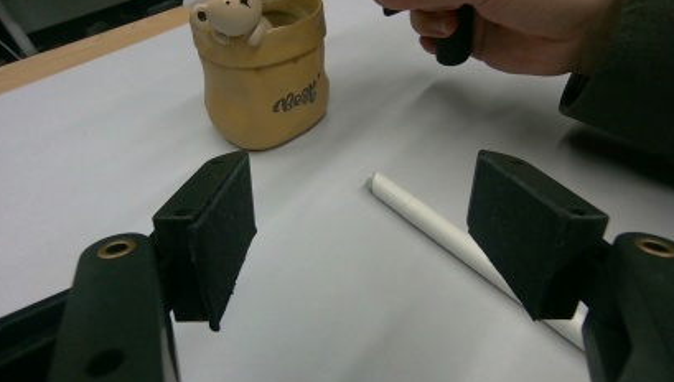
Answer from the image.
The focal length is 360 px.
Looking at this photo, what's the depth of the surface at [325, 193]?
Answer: Along the camera's viewing axis, the surface at [325, 193] is 8.5 in out.
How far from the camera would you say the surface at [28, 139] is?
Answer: The distance between the lens and the surface at [28, 139] is 10.1 in.
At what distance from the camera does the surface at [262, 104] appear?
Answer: Along the camera's viewing axis, the surface at [262, 104] is 8.4 in out.
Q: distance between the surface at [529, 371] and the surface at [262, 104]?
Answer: Going straight from the surface at [529, 371] to the surface at [262, 104] covers 7.5 in.
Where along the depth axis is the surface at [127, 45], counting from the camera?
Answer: The distance from the camera to the surface at [127, 45] is 14.8 in.
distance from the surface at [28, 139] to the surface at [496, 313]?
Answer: A straight line from the surface at [28, 139] to the surface at [496, 313] would be 12.8 in long.
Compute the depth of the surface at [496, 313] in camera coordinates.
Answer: Along the camera's viewing axis, the surface at [496, 313] is 6.5 in out.
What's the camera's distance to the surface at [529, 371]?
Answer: The z-distance from the camera to the surface at [529, 371] is 5.9 in.
